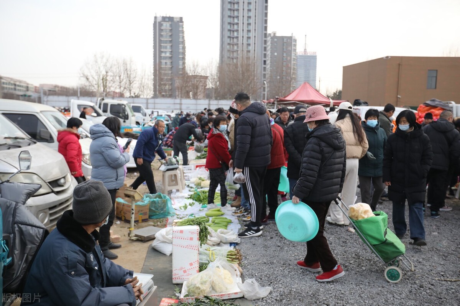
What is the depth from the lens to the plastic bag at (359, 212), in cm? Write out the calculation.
Edge pixels: (348, 214), (371, 208)
Physical span across the view ~ 29.9 cm
Span in the image = sqrt((371 - 348)**2 + (214 - 208)**2) = 24 px
Focal length ~ 350 px
Distance = focal length * physical span / span in the image = 350 * 29.9 / 24 = 436.0 cm
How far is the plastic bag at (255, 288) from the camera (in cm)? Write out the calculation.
Edge pixels: (239, 288), (271, 288)
Physical span across the view ~ 36.5 cm
Span in the image = 271 - 239 = 32 px
Distance = focal length * physical span / span in the image = 350 * 36.5 / 32 = 399.2 cm
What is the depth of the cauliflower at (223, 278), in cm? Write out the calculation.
Edge pixels: (221, 267), (221, 293)
Physical span across the view ~ 28.9 cm
Span in the image = 293 - 267 = 26 px
Distance = focal length * physical span / span in the image = 350 * 28.9 / 26 = 389.0 cm
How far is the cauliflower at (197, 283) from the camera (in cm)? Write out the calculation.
Edge pixels: (202, 271), (202, 296)
Physical span across the view ~ 27.9 cm
Span in the image = 296 - 271 = 25 px
Distance = focal length * physical span / span in the image = 350 * 27.9 / 25 = 390.6 cm
